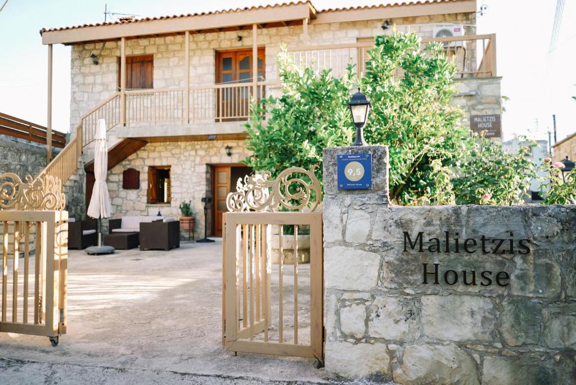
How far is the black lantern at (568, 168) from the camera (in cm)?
630.9
